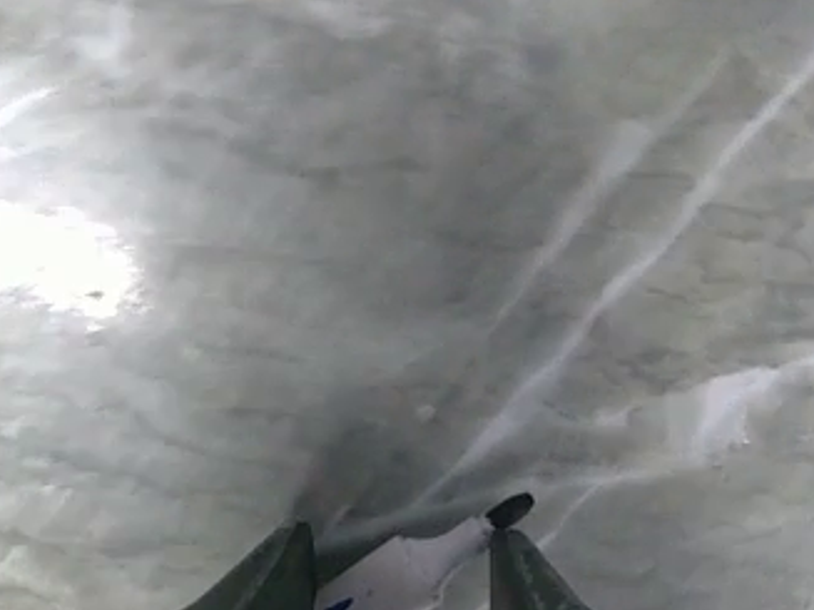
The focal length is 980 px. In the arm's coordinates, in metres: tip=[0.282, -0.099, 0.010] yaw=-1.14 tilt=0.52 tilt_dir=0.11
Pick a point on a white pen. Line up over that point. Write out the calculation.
White pen: pixel (389, 588)
Going straight down, the gripper lands at: (401, 547)
Offset right in the image: about -0.002 m
Offset up in the image: about -0.006 m
Image right, in the arm's axes = (cos(yaw), sin(yaw)) = (cos(-1.14), sin(-1.14)) = (0.418, -0.909)
Image up, in the arm's axes = (-sin(yaw), cos(yaw)) = (0.909, 0.418)
Move = offset right * image right + offset up * image up = -0.002 * (0.418, -0.909) + (-0.006) * (0.909, 0.418) = (-0.006, -0.001) m
Target = tip + move = (0.282, -0.099) + (-0.006, -0.001) = (0.276, -0.100) m
Distance to move = sqrt((-0.006)^2 + (-0.001)^2) = 0.006 m
Lined up to begin with (within 0.02 m)? 0.006 < 0.02, so yes
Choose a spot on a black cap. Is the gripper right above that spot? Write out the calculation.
Black cap: pixel (519, 506)
Going straight down, the gripper lands at: (401, 547)
Offset right in the image: about 0.020 m
Offset up in the image: about 0.004 m
Image right, in the arm's axes = (cos(yaw), sin(yaw)) = (cos(-1.14), sin(-1.14)) = (0.418, -0.909)
Image up, in the arm's axes = (-sin(yaw), cos(yaw)) = (0.909, 0.418)
Move = offset right * image right + offset up * image up = 0.020 * (0.418, -0.909) + 0.004 * (0.909, 0.418) = (0.012, -0.017) m
Target = tip + move = (0.282, -0.099) + (0.012, -0.017) = (0.294, -0.116) m
Distance to move = sqrt(0.012^2 + (-0.017)^2) = 0.021 m
Lined up (within 0.02 m)? 0.021 >= 0.02, so no
